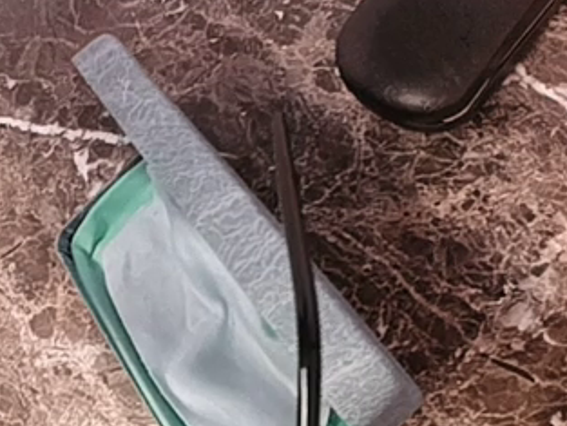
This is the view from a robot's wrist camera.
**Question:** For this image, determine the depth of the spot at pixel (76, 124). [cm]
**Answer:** 31.7

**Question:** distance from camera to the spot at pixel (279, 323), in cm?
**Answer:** 15.0

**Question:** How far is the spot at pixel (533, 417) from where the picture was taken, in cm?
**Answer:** 19.4

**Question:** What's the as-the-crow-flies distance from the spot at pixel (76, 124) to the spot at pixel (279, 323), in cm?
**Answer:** 21.3

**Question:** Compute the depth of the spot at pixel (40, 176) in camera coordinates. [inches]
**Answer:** 12.3

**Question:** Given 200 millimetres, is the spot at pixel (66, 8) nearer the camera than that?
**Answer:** No.

